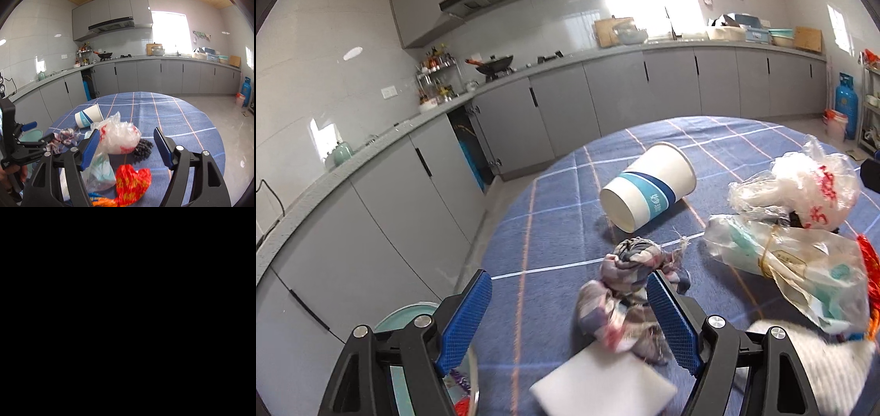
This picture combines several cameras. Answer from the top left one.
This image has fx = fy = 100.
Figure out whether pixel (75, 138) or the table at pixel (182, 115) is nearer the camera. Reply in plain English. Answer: Of the table at pixel (182, 115) and pixel (75, 138), the lower depth value goes to pixel (75, 138).
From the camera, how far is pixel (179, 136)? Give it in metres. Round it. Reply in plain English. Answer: Looking through the camera, pixel (179, 136) is about 0.22 metres away.
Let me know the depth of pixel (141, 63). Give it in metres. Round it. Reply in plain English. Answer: Along the camera's viewing axis, pixel (141, 63) is 1.58 metres out.
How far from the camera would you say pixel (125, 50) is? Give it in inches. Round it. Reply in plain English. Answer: Relative to the camera, pixel (125, 50) sits at a depth of 79 inches.
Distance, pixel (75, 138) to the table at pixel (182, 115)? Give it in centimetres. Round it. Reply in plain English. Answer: Pixel (75, 138) and the table at pixel (182, 115) sit about 34 centimetres from each other.
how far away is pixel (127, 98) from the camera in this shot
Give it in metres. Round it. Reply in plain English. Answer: Looking through the camera, pixel (127, 98) is about 0.46 metres away.
